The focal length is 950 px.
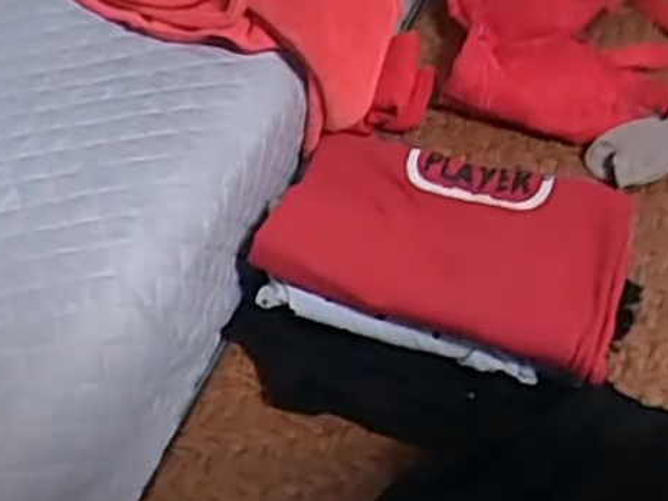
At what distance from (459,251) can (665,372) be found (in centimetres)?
19.6

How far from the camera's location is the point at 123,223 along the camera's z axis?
23.58 inches

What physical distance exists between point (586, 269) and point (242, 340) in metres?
0.25

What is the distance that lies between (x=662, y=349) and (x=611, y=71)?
0.32 m

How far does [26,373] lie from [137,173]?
171 mm

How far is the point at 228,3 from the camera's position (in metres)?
0.71

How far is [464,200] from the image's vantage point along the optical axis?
0.74m

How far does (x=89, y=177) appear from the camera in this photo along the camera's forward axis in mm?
617

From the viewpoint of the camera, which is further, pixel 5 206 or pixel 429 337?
pixel 429 337

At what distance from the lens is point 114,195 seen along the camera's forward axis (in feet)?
2.01

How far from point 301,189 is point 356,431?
0.18 m

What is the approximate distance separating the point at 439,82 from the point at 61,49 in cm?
38.6

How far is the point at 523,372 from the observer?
66.1 cm

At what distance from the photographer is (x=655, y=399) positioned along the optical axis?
758 millimetres

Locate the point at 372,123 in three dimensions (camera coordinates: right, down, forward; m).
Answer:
(0.032, -0.116, 0.890)

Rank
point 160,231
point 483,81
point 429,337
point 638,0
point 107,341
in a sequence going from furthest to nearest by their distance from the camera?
1. point 638,0
2. point 483,81
3. point 429,337
4. point 160,231
5. point 107,341

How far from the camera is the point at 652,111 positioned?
3.184ft

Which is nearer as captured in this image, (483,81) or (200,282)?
(200,282)

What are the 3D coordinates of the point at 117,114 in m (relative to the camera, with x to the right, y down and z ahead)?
(-0.154, -0.097, 0.663)

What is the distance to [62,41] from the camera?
0.72m

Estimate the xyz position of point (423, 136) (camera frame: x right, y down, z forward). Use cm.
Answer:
(8.1, -10.8, 93.2)

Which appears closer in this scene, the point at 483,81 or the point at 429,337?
the point at 429,337

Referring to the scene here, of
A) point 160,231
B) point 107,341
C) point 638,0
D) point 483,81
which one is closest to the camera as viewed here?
point 107,341
